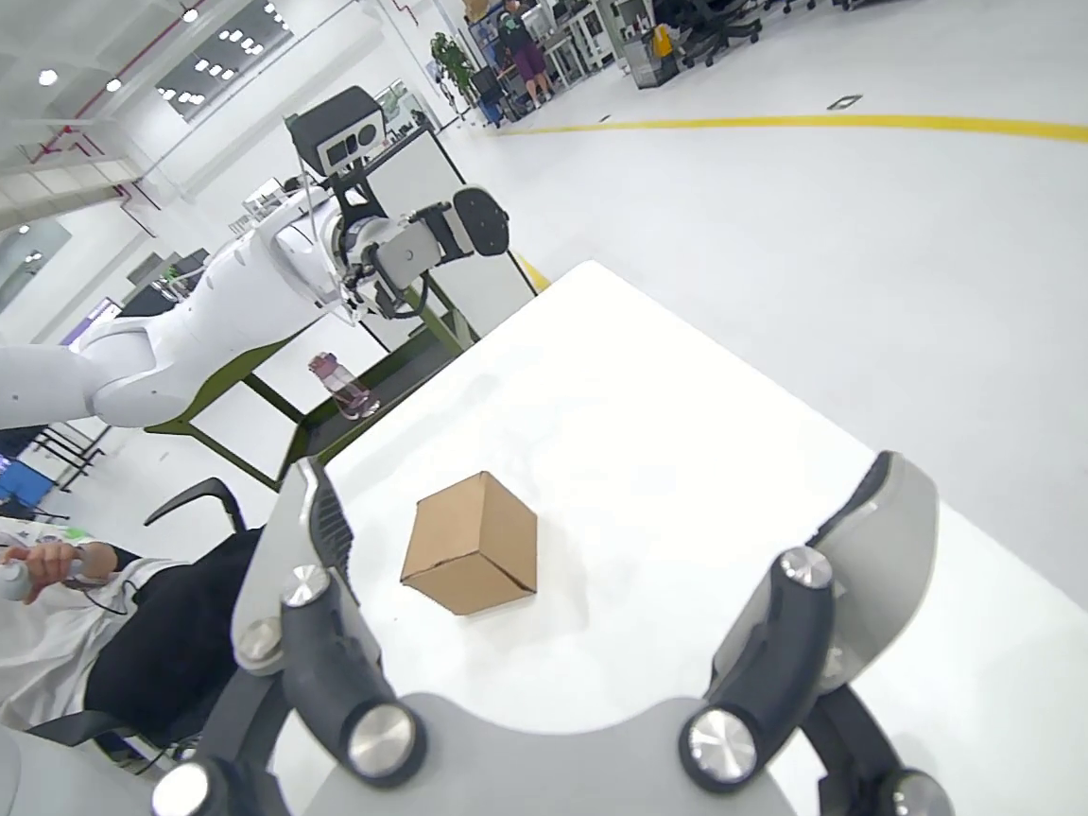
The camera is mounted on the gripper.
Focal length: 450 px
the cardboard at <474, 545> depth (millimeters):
345
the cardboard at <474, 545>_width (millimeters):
109
